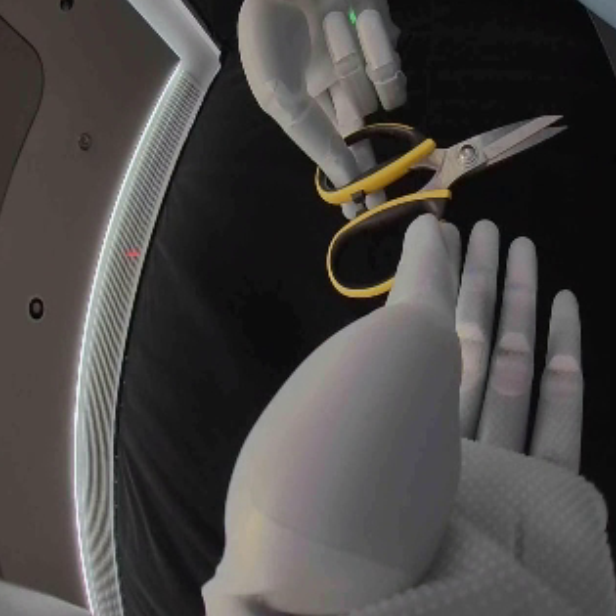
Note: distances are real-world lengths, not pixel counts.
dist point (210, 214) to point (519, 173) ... 101 cm
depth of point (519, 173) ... 41 cm
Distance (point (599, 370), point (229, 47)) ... 196 cm
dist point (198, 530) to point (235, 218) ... 84 cm
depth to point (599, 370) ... 28 cm
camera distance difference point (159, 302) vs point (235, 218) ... 20 cm
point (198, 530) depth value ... 75 cm
